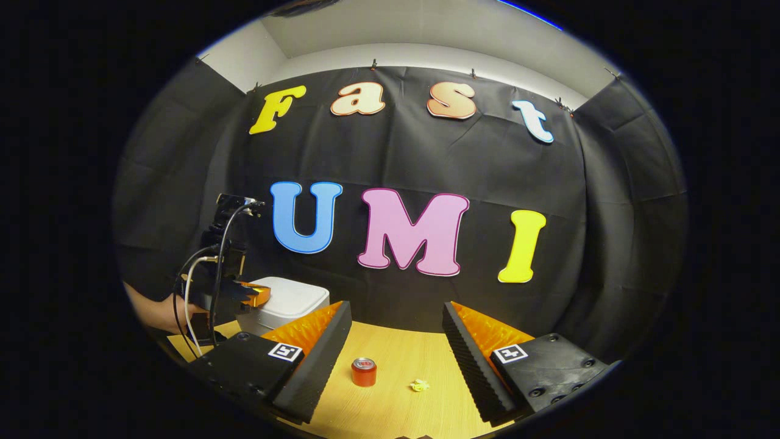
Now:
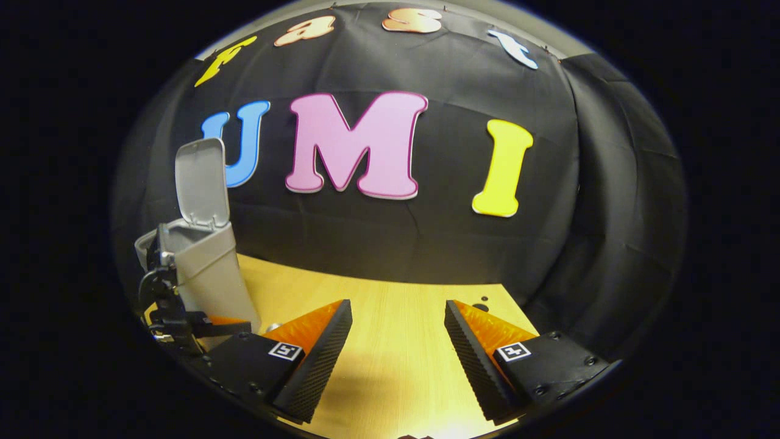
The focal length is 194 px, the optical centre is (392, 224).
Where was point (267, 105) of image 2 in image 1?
[339, 188]
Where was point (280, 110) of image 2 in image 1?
[351, 195]
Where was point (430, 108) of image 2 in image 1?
[470, 207]
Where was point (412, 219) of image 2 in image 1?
[454, 289]
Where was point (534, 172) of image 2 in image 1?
[547, 244]
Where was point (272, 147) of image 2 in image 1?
[346, 229]
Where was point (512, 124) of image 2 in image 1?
[530, 211]
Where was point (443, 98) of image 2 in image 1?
[480, 196]
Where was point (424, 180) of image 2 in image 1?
[464, 262]
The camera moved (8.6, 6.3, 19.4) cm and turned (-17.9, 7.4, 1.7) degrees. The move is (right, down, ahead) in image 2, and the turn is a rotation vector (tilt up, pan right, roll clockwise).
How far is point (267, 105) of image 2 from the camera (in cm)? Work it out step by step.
In image 1: (339, 188)
Lens distortion: too large to triangulate
Estimated depth ≈ 37.0 cm
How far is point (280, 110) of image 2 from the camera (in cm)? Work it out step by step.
In image 1: (351, 195)
Lens distortion: too large to triangulate
Estimated depth ≈ 38.3 cm
